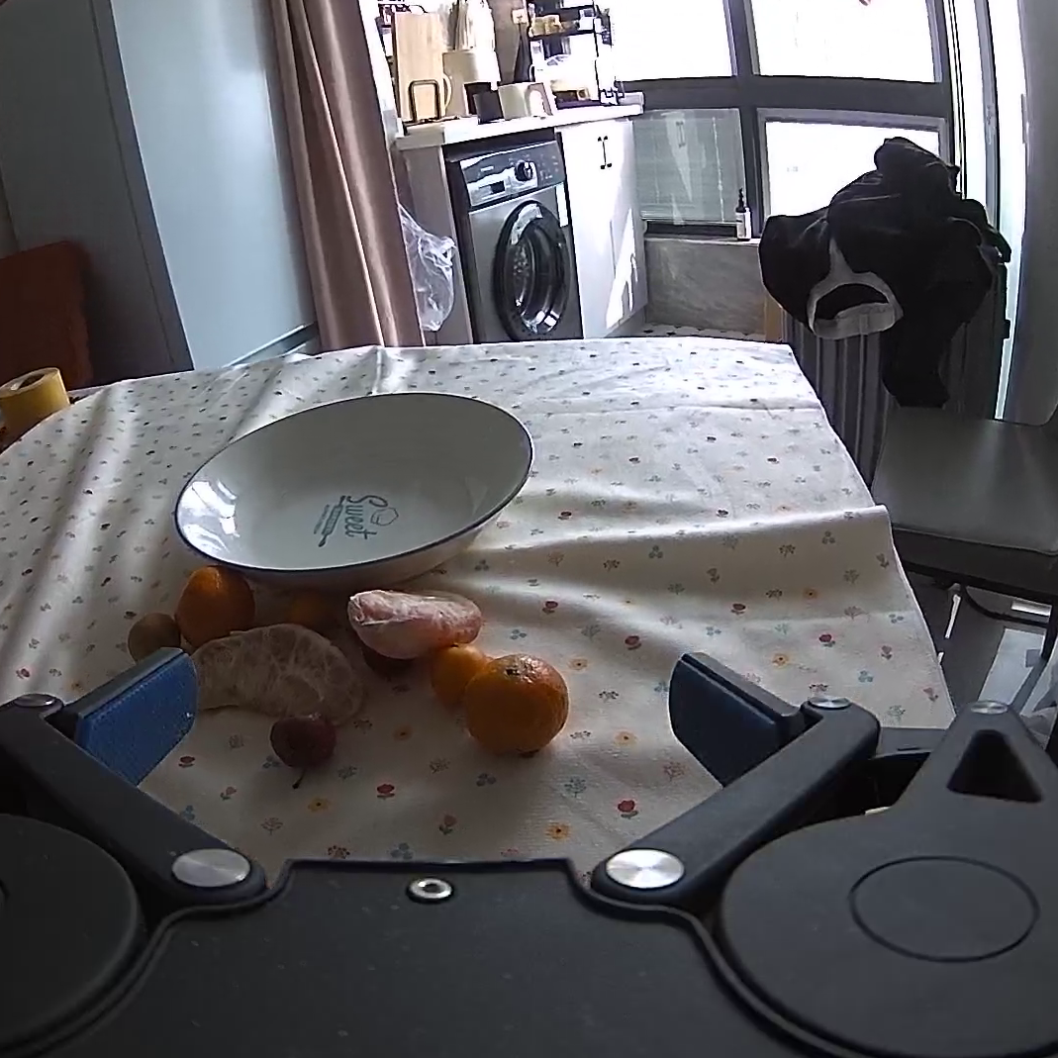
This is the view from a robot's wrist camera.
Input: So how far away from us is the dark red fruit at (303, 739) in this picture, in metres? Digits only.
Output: 0.265
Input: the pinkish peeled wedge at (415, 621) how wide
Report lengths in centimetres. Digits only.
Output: 2.7
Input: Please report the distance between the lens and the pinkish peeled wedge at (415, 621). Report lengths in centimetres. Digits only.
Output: 28.3
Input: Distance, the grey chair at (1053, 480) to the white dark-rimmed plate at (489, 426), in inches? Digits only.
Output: 36.6
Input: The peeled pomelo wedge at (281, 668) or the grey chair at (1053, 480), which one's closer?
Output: peeled pomelo wedge
